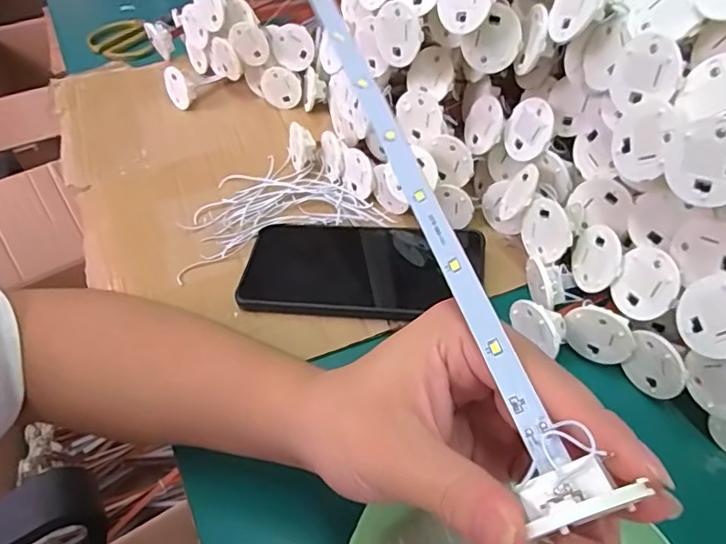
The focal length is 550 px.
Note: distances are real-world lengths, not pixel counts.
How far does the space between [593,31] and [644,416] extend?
22.0cm

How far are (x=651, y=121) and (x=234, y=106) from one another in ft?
1.337

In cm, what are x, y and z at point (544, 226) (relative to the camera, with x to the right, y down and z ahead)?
(11.1, -2.7, 34.0)

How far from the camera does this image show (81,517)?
45.3 cm

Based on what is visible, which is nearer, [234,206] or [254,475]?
[254,475]

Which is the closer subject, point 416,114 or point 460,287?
point 460,287

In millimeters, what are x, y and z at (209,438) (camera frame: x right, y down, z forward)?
(-76, 83, 266)

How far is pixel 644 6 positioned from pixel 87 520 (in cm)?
54.5

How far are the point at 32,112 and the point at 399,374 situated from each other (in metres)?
1.733

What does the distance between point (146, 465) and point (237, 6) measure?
0.840 metres

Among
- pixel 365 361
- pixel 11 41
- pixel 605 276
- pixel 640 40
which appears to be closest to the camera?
pixel 365 361

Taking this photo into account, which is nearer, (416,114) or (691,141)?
(691,141)

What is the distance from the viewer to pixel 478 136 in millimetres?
387

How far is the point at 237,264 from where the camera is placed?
406 mm

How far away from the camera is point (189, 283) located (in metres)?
0.396

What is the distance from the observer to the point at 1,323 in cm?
29.1

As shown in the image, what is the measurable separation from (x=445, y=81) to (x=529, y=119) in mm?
68

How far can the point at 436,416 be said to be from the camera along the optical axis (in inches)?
7.03

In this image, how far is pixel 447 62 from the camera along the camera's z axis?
1.282 feet

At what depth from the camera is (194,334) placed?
284mm

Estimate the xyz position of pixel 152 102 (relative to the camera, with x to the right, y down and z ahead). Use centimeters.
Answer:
(-21.2, -16.9, 56.1)

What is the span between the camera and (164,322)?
0.295 meters

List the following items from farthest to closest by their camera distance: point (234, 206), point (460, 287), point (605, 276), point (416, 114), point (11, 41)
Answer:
point (11, 41)
point (234, 206)
point (416, 114)
point (605, 276)
point (460, 287)
